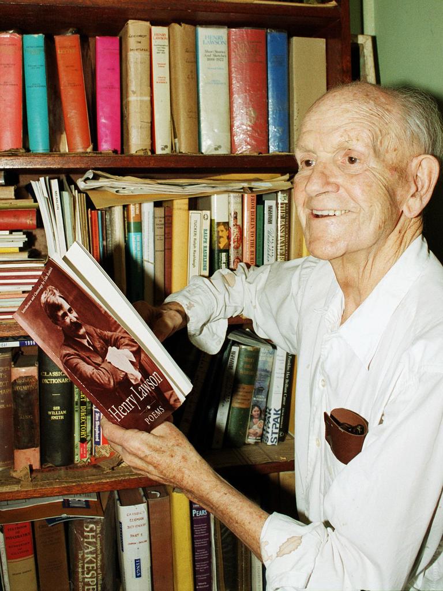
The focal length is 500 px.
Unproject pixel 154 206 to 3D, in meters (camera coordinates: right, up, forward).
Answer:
(-0.16, 0.22, 1.23)

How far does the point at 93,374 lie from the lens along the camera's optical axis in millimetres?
878

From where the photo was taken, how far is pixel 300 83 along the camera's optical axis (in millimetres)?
1228

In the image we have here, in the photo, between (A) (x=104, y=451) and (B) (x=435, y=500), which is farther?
(A) (x=104, y=451)

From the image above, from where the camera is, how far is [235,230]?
1270 millimetres

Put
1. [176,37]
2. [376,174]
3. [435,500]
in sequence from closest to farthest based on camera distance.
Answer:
[435,500]
[376,174]
[176,37]

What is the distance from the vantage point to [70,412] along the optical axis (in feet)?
3.99

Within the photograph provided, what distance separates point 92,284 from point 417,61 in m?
1.03

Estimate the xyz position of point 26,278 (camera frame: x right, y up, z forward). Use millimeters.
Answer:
(-443, 39, 1142)

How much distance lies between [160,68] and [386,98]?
55cm

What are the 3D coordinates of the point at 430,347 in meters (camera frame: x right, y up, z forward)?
(0.30, -0.07, 0.72)

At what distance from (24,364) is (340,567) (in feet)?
2.71

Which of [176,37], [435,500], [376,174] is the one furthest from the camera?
[176,37]

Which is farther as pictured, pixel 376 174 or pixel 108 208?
pixel 108 208

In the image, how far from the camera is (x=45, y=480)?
118cm

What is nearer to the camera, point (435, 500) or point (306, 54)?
point (435, 500)

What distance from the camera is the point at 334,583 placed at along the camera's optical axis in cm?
70

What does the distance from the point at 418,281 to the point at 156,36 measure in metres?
0.81

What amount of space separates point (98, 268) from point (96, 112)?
61 centimetres

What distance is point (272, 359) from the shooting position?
134 centimetres

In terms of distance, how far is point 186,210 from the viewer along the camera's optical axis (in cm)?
123

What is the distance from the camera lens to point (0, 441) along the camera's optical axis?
1191mm

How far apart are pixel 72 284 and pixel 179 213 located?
47 centimetres
